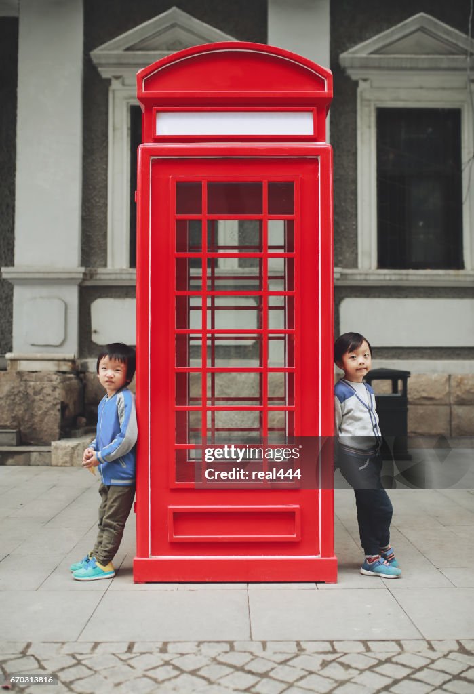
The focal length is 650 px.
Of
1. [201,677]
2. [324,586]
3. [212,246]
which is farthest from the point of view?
[212,246]

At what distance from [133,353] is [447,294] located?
5.17 meters

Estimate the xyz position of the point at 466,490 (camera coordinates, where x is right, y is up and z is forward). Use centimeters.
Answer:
(206, -129, 586)

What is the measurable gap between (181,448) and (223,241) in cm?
444

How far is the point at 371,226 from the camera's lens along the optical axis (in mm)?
7734

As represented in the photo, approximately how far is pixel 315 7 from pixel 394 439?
5.09 metres

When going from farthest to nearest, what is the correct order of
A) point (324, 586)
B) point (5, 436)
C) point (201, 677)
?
point (5, 436), point (324, 586), point (201, 677)

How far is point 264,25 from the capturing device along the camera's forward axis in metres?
7.80

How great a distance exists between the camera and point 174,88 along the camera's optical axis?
3.45 m

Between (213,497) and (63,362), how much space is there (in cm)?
434

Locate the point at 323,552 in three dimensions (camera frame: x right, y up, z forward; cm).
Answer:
(46, -109, 344)

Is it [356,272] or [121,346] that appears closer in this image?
[121,346]

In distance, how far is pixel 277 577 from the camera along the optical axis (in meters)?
3.43

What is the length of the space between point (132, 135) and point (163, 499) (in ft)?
18.4

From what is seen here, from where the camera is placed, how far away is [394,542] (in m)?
4.27

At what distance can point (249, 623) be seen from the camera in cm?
288

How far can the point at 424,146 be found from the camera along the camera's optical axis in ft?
26.1

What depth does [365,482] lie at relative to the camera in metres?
3.56

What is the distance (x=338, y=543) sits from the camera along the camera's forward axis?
166 inches

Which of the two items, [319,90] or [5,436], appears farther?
[5,436]

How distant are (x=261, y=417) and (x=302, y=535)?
3.68 ft

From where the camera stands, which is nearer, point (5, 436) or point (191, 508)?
point (191, 508)

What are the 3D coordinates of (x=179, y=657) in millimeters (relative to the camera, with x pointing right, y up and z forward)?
(-227, -1226, 2568)
